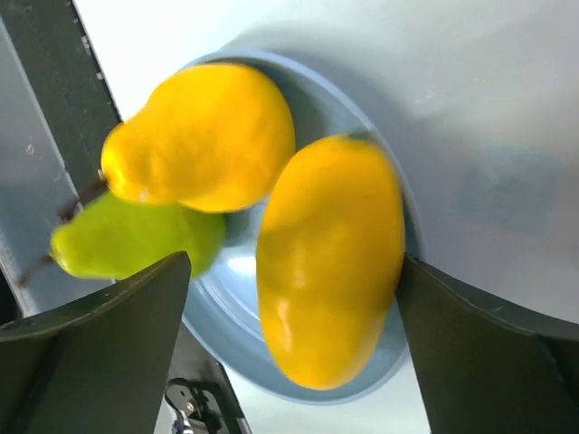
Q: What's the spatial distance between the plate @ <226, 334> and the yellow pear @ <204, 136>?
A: That's roughly 16.5 centimeters.
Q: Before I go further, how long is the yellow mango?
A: Estimated 10.2 centimeters.
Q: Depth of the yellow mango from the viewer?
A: About 12.4 centimeters from the camera.
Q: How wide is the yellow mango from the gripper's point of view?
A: Around 5.7 centimeters, I'd say.
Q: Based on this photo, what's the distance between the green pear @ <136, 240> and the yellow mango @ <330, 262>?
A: Around 10.9 centimeters, point to point.
